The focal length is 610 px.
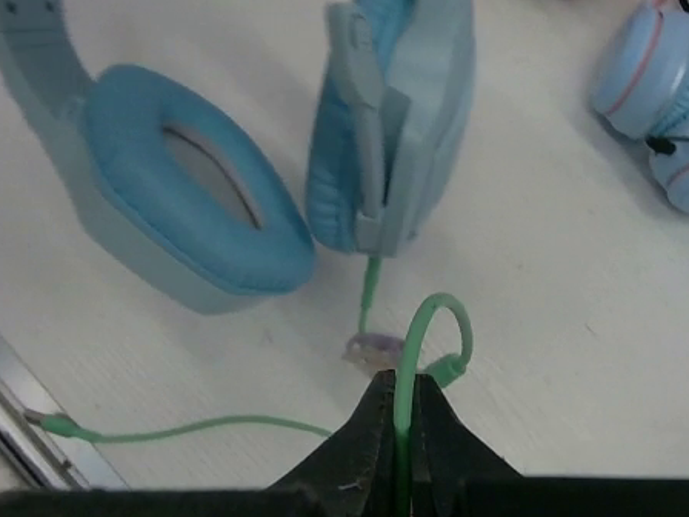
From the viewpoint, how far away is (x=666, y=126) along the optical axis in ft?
1.165

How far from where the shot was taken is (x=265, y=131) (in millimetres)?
408

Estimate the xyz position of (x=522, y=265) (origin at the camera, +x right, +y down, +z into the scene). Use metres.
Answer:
(0.116, 0.005, 0.387)

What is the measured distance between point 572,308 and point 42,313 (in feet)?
1.080

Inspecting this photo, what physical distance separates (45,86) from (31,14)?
3.0cm

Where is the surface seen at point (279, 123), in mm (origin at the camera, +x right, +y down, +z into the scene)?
(-42, -88, 409)

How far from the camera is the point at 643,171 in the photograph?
0.403 meters

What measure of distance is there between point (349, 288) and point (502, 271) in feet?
0.325

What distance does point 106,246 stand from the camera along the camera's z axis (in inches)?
9.82

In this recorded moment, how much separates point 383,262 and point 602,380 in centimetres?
15.9

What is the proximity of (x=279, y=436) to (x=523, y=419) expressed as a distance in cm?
15.0

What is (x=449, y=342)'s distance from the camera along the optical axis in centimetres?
37.5

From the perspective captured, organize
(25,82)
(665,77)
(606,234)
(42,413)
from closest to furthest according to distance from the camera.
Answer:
(25,82)
(665,77)
(42,413)
(606,234)

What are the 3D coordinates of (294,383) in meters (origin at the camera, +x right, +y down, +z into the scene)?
(-0.030, 0.076, 0.369)

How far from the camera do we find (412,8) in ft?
0.691

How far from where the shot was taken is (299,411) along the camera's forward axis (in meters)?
0.365

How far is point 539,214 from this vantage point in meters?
0.395

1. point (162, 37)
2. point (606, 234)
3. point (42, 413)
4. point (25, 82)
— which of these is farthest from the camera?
point (162, 37)

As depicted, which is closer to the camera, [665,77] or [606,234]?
[665,77]

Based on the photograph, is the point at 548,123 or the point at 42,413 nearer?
the point at 42,413

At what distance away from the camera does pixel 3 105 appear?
0.411 m

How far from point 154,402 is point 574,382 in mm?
258
